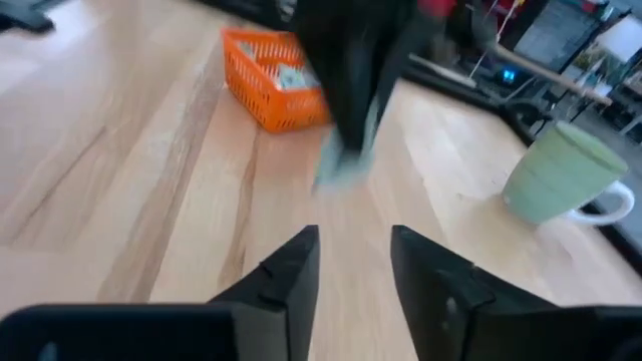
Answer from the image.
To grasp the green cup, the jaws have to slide right.
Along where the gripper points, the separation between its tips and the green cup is 22.8 centimetres.
